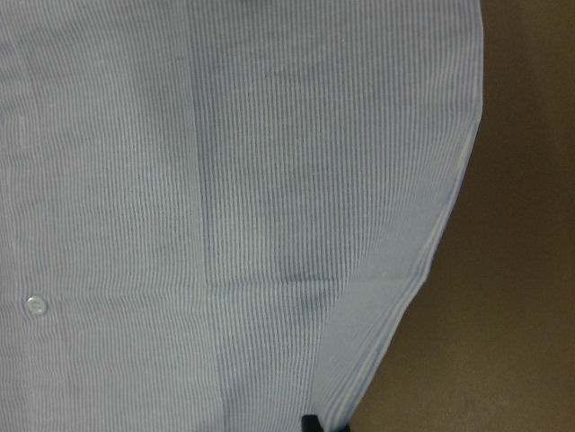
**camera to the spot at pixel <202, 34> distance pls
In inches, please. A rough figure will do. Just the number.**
9

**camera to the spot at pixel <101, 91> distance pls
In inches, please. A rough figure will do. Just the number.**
9

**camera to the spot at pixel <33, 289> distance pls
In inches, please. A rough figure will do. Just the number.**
10

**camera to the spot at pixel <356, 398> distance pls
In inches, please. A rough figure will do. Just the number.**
6

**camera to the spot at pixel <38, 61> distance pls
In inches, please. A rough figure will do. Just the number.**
9

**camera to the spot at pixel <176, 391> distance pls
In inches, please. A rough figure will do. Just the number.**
10

